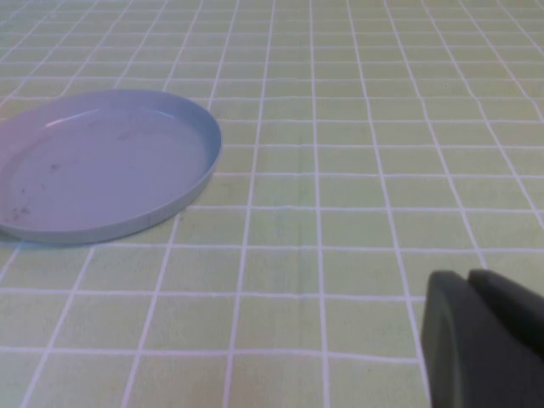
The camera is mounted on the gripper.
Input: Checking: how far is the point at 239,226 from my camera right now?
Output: Roughly 36.0 centimetres.
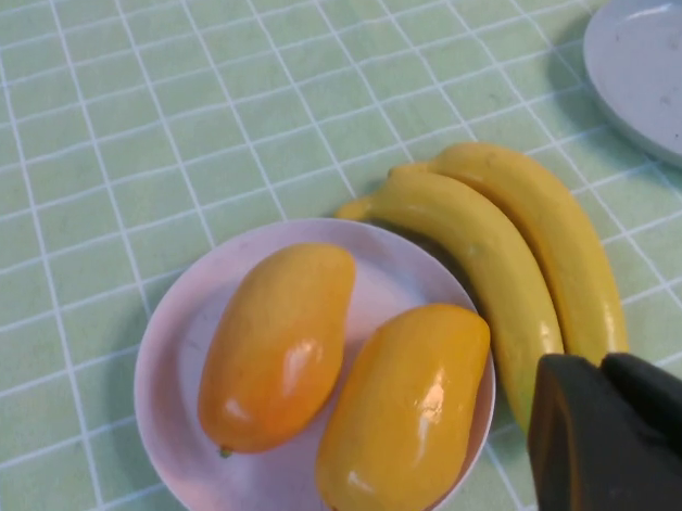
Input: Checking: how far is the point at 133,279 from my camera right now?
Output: Roughly 38.8 centimetres.
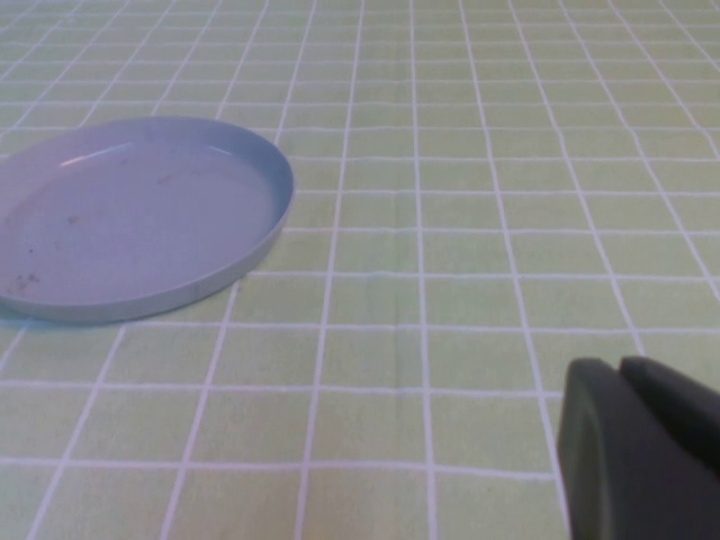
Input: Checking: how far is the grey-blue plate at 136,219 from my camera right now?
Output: Roughly 41.4 centimetres.
